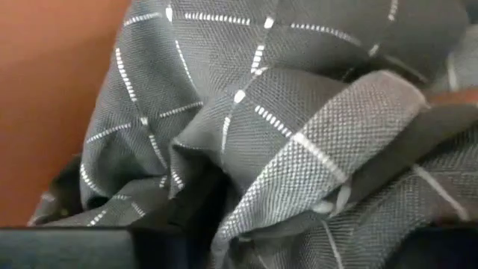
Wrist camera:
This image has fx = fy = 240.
- Exercise: find the lateral displacement from the fingertips to the grey plaid towel located at x=299, y=134. No need to be exact. Spell it out.
- right by five millimetres
